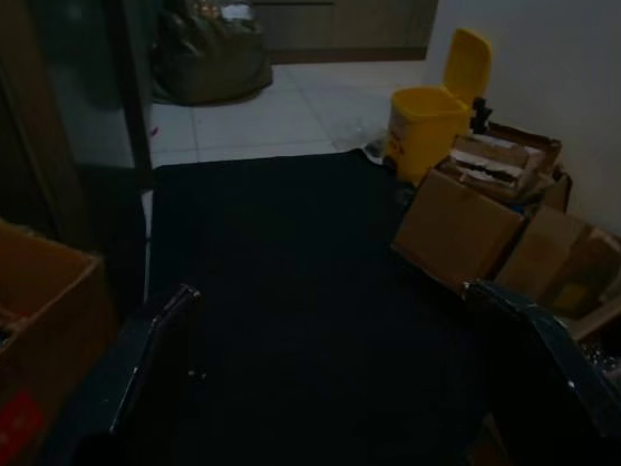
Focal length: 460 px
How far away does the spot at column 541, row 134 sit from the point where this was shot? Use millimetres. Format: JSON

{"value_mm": 1250}

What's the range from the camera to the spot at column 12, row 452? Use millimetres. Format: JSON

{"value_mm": 427}

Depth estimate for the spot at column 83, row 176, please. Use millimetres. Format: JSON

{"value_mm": 715}

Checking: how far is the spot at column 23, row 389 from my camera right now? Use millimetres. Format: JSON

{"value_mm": 418}

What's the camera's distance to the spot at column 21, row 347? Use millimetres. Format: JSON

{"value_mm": 400}

